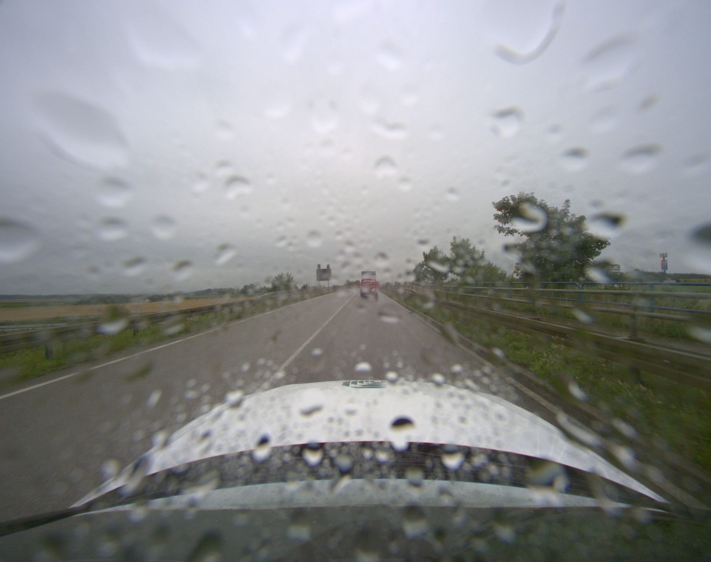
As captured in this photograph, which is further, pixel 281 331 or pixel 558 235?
pixel 558 235

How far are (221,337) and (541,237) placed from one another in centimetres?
1496

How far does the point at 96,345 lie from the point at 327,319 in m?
6.66

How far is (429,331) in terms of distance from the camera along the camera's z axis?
7.85 metres

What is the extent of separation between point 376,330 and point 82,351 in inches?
270

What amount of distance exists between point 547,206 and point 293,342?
14344 millimetres

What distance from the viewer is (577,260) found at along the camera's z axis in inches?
588

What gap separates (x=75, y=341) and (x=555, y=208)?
18880 millimetres

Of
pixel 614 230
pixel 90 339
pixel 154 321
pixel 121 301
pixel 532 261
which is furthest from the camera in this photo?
pixel 532 261

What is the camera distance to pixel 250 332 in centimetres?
815

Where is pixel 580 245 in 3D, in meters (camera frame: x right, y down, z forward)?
(10.87, -1.65, 13.12)

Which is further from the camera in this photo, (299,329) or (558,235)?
(558,235)

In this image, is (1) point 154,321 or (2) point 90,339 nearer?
(2) point 90,339

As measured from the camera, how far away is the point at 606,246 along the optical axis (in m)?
12.9

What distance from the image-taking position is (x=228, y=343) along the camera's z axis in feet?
21.9

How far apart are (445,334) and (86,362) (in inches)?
333

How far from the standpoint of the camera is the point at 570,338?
159 inches

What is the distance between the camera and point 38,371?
15.6 feet

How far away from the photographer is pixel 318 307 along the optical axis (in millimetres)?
16293

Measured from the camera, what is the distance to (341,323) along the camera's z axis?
997 cm

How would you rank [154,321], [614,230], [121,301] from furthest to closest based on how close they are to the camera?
1. [614,230]
2. [121,301]
3. [154,321]

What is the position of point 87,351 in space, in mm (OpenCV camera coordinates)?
(-5698, 1493, 5554)

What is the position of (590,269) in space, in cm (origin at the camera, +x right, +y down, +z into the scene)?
(1196, -53, 1381)
